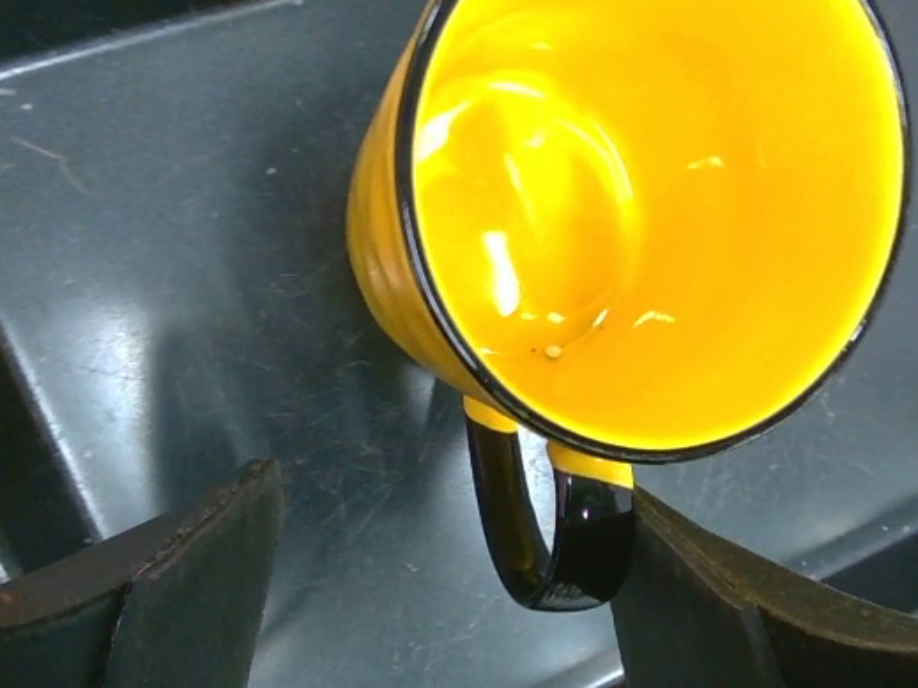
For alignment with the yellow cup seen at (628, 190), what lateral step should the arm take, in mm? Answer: Right 42 mm.
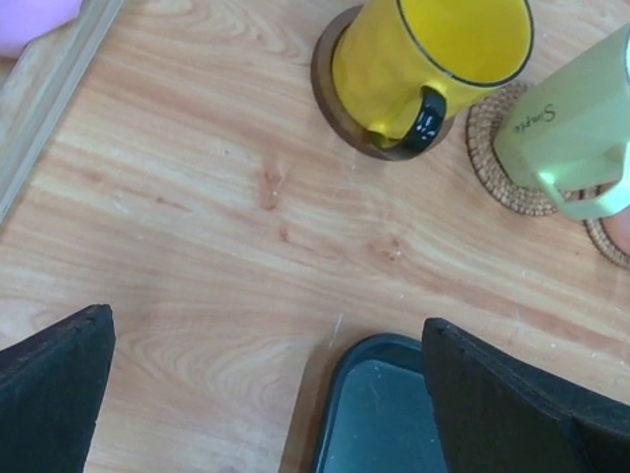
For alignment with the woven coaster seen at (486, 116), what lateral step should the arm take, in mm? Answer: Right 155 mm.
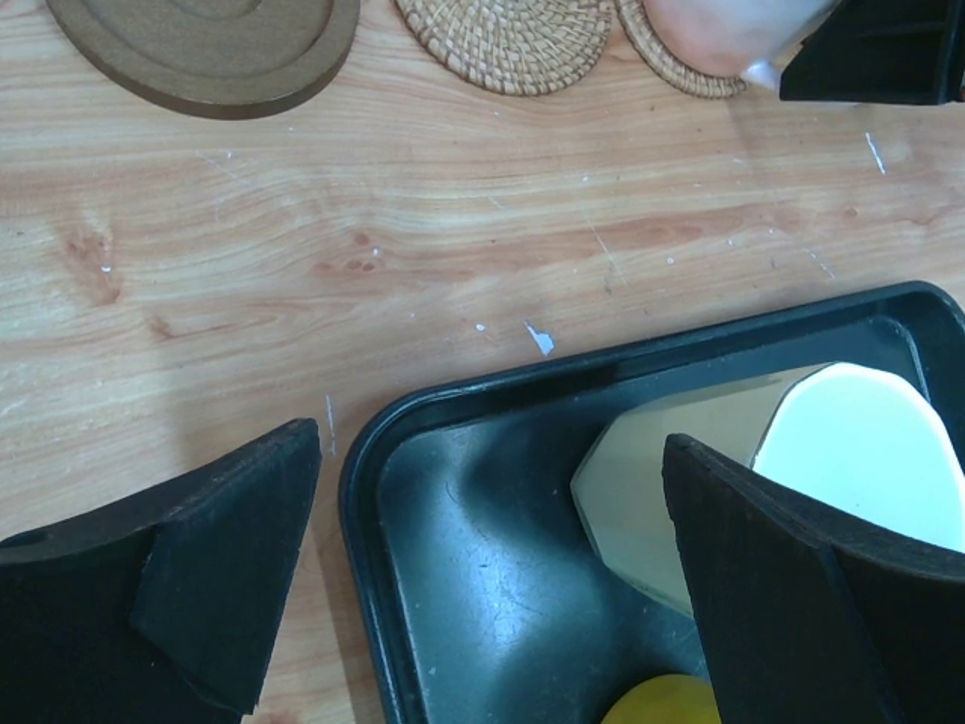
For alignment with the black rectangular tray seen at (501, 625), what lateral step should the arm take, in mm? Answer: Right 5 mm.
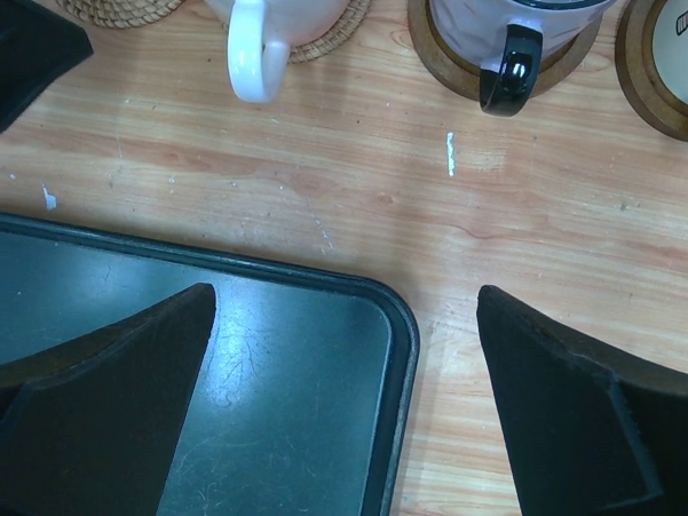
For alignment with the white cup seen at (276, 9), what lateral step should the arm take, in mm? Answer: Left 32 mm.
